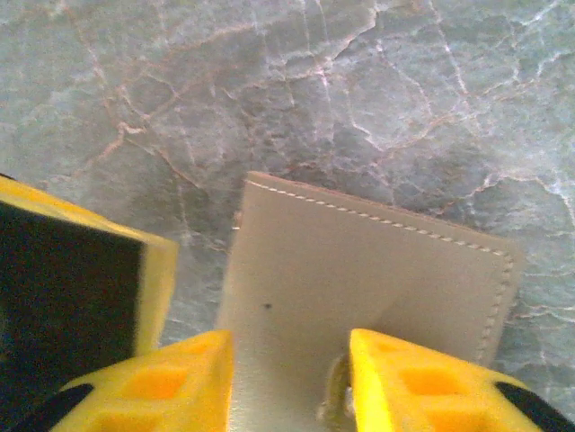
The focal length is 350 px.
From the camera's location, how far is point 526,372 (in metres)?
0.10

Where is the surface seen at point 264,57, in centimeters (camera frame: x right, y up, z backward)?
(-0.9, 5.3, -11.9)

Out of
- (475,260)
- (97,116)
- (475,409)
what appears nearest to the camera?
(475,409)

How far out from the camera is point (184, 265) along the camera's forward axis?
13.7 cm

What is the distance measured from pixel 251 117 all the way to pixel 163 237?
0.194 feet

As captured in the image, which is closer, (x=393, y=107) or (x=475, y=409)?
(x=475, y=409)

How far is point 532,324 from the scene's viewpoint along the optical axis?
0.09 meters

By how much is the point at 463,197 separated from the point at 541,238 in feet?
0.07

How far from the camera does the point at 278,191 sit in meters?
0.10

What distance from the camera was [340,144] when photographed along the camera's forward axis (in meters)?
0.11

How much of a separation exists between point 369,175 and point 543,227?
0.05 meters

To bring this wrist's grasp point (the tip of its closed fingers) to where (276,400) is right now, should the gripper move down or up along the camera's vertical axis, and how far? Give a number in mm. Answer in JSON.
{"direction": "down", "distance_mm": 21}

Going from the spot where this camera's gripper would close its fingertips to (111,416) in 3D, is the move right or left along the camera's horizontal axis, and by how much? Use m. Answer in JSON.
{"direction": "left", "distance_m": 0.031}

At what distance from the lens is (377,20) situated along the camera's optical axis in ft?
0.34

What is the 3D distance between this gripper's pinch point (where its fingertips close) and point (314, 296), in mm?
15

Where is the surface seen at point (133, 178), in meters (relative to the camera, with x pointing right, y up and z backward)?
(-0.065, 0.014, -0.144)

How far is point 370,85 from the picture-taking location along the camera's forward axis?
0.11 meters

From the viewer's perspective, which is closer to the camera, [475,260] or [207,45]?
[475,260]

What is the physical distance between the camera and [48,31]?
159 mm

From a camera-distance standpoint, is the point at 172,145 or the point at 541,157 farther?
the point at 172,145

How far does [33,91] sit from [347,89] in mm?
151

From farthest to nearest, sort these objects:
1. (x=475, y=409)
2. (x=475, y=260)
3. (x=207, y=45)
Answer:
(x=207, y=45) > (x=475, y=260) > (x=475, y=409)

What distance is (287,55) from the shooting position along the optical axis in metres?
0.12

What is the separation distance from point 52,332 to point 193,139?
0.08m

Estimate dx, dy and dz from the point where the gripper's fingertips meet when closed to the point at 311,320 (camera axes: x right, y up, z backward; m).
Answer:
(0.005, 0.004, -0.007)

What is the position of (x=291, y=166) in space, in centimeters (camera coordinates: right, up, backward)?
(0.0, 1.6, -11.8)
